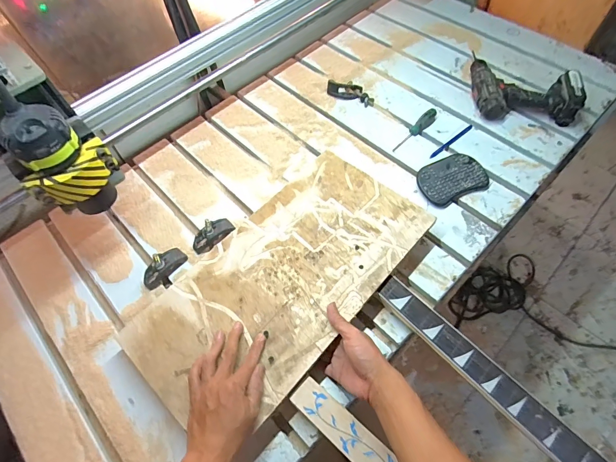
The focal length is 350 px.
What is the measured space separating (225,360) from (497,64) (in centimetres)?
95.3

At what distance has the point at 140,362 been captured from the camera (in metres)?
0.530

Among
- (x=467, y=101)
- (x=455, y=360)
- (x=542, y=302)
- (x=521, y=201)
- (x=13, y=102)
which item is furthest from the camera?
(x=542, y=302)

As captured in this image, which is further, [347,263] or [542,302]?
[542,302]

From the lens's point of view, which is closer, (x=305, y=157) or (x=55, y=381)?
(x=55, y=381)

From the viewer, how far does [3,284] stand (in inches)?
26.19

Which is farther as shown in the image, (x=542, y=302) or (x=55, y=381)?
(x=542, y=302)

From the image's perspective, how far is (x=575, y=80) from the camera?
738 mm

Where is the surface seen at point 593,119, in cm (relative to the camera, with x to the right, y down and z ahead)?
(65.2, -25.6, 79.7)

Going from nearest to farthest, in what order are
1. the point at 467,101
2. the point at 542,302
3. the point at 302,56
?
the point at 467,101 → the point at 302,56 → the point at 542,302

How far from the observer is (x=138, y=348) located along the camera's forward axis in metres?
0.540

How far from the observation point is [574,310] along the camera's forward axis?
1.349 meters

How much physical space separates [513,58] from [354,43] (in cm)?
41.2

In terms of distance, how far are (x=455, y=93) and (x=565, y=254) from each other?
1.009m

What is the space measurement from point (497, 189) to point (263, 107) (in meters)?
0.559

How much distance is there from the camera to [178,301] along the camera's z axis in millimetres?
572

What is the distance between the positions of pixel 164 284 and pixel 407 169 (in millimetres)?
539

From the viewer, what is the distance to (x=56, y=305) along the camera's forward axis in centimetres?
63.5

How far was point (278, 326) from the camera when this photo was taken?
0.545 metres

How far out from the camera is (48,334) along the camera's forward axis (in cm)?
60.8

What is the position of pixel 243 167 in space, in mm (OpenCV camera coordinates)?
(-142, -141, 770)

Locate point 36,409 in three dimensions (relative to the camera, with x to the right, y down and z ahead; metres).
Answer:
(-0.426, 0.280, 0.546)

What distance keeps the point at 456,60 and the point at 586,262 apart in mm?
1150
